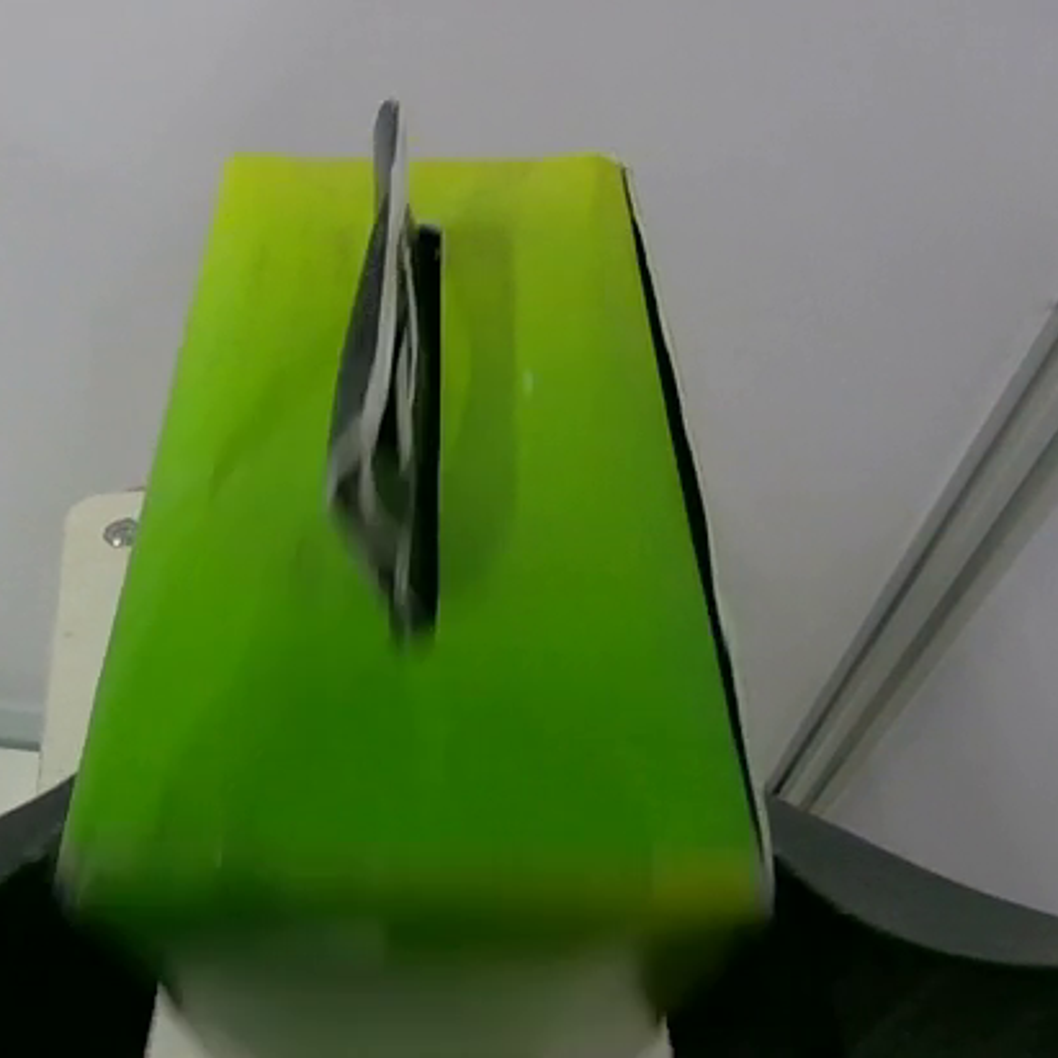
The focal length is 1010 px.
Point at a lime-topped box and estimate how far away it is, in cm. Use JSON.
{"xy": [423, 876], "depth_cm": 7.2}
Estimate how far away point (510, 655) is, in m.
0.08
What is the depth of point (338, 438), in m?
0.09
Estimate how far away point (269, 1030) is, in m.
0.10
